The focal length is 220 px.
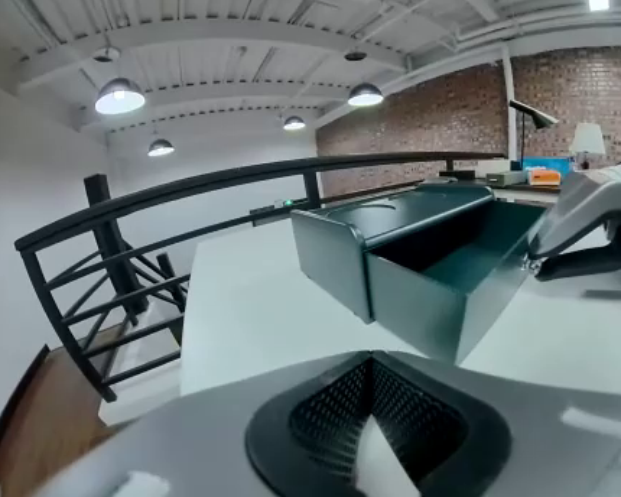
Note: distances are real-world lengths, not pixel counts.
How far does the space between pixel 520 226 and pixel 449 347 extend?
0.248 metres

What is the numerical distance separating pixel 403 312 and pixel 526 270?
176 millimetres

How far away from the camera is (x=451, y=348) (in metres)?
0.110

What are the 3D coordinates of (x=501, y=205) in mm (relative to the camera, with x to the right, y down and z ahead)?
(271, -65, 236)

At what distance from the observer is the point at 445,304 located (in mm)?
110

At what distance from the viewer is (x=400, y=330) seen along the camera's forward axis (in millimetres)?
159

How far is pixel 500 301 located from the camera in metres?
0.135

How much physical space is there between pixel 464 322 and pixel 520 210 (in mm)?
255

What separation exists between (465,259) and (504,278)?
0.125 meters

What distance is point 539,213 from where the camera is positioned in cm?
19.4

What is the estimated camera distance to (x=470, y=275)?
0.704ft

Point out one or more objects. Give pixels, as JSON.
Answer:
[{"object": "box", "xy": [428, 289]}]

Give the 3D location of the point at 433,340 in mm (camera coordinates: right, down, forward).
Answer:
(82, 64, 126)

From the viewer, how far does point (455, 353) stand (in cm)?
10.7

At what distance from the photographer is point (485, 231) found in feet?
0.839
